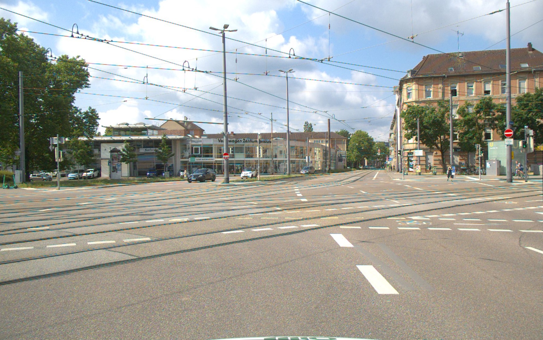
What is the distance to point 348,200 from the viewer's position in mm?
19251

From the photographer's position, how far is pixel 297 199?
19825mm

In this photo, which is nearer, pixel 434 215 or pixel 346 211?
pixel 434 215

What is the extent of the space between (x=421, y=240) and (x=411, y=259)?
6.32 ft

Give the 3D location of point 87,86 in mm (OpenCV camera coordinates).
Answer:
(-27417, -11219, 66398)

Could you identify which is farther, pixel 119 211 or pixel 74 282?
pixel 119 211

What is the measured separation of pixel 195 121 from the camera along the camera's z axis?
43.1 m

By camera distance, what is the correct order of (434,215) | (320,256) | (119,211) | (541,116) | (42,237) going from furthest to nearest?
(541,116) → (119,211) → (434,215) → (42,237) → (320,256)

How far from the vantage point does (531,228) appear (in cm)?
1084

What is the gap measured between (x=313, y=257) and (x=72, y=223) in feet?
25.8

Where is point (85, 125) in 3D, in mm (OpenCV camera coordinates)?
(-26786, -5623, 64363)

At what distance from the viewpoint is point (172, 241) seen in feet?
29.6

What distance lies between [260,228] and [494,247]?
501cm

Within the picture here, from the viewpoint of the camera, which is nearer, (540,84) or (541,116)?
(541,116)

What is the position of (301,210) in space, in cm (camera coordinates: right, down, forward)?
(85, 136, 1517)

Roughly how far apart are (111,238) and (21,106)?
49.7 m

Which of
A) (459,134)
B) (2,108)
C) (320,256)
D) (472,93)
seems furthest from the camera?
(472,93)

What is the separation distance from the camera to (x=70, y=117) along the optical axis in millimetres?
61366

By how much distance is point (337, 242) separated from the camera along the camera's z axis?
8.79m

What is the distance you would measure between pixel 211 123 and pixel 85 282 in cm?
3740

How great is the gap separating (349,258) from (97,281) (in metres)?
3.81

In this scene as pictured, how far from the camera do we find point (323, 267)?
6.83 metres

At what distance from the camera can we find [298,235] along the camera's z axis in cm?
972
